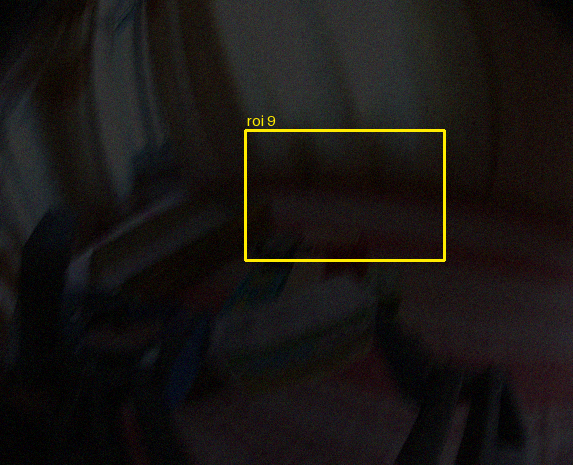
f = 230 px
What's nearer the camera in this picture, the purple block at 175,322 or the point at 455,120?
purple block at 175,322
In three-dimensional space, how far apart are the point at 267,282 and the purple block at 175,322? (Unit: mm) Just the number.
95
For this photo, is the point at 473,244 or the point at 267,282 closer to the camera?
point at 267,282
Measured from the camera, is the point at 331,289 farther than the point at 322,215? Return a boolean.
False
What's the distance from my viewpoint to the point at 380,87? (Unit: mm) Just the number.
344
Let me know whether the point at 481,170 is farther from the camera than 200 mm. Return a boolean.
True
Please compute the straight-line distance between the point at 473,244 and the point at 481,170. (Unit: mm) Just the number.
193
